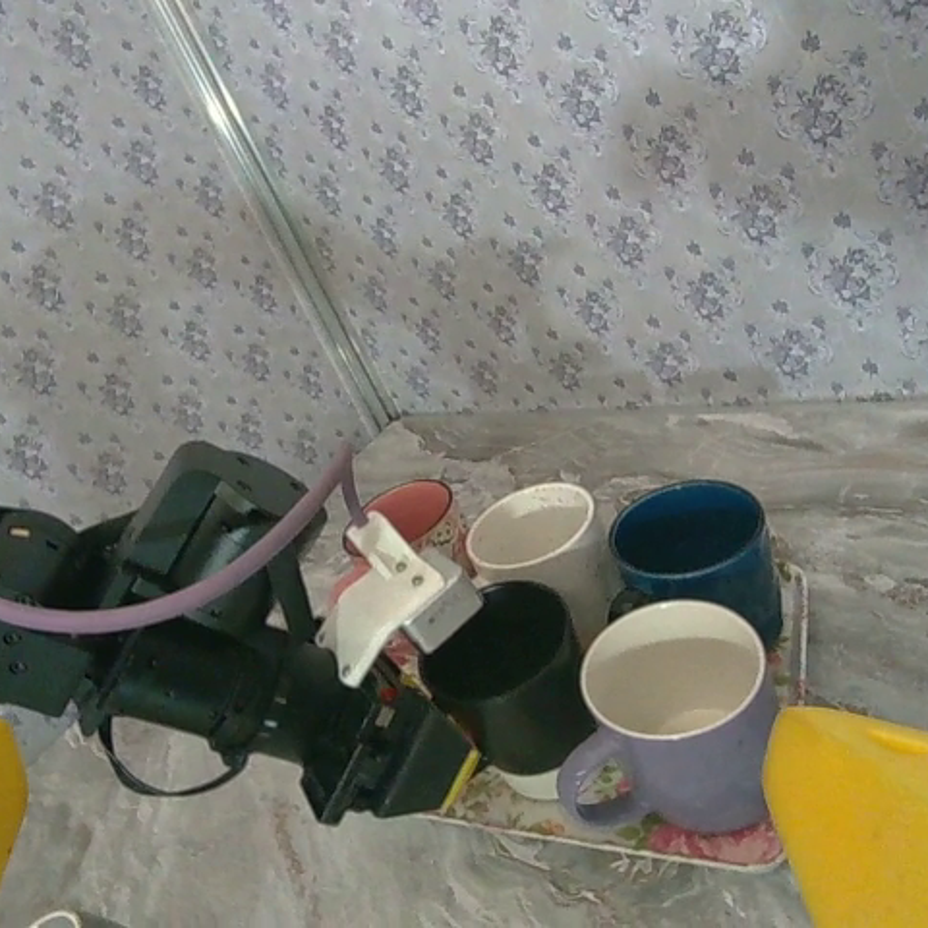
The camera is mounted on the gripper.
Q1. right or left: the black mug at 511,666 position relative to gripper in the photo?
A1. right

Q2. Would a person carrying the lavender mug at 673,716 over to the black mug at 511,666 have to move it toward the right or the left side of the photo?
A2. left

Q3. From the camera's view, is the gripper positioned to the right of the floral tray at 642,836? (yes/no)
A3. no

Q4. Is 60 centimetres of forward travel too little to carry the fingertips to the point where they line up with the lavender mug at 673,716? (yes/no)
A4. no

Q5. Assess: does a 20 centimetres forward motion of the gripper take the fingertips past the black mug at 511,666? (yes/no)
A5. no

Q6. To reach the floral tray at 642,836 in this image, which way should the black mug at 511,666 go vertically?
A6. down

